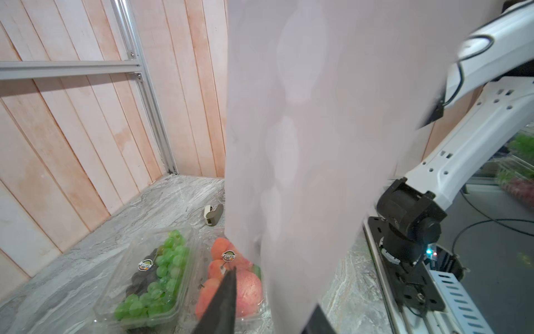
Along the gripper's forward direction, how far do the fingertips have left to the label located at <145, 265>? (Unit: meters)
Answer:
about 0.157 meters
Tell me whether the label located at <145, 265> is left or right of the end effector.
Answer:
left
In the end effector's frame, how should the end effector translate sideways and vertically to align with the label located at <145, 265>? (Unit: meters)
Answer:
left 0.201 meters / down 0.194 meters
